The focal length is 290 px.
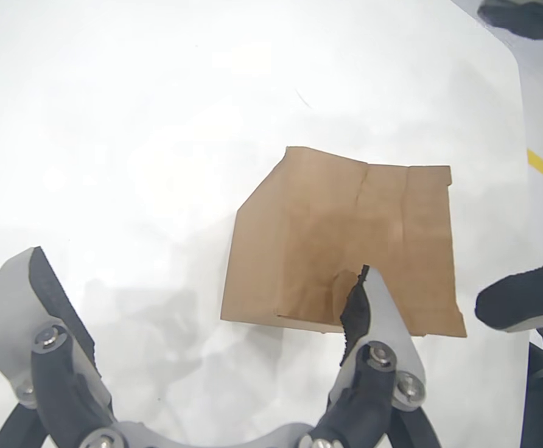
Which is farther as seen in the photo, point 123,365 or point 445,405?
point 445,405

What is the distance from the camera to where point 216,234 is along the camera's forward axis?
20.4cm

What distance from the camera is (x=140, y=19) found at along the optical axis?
0.782 ft

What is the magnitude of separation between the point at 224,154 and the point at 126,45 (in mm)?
117

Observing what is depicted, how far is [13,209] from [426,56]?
460 mm

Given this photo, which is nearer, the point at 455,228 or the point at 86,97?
the point at 86,97

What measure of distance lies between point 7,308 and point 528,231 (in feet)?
1.535

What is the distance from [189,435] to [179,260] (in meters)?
0.108

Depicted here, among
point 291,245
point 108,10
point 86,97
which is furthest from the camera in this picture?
point 108,10

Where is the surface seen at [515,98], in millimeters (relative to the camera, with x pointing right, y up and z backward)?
(334, 171, -459)

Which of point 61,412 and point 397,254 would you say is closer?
point 61,412

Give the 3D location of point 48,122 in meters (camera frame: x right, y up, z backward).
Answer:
(-0.149, 0.071, -0.177)

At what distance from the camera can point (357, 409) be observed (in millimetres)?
68

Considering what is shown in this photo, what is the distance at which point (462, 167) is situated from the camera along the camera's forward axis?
0.352 m

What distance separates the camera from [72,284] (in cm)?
15.2

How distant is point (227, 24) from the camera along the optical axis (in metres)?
0.278

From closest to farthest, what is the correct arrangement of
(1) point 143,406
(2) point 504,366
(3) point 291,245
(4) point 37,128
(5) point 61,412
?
(5) point 61,412
(3) point 291,245
(1) point 143,406
(4) point 37,128
(2) point 504,366

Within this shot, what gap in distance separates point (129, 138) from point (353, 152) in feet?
0.639

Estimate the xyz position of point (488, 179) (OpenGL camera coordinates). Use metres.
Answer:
(0.238, 0.048, -0.364)

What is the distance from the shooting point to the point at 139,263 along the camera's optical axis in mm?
174

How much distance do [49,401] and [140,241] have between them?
5.28 inches

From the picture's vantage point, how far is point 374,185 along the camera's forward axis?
0.149 metres

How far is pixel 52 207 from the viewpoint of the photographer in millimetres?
161
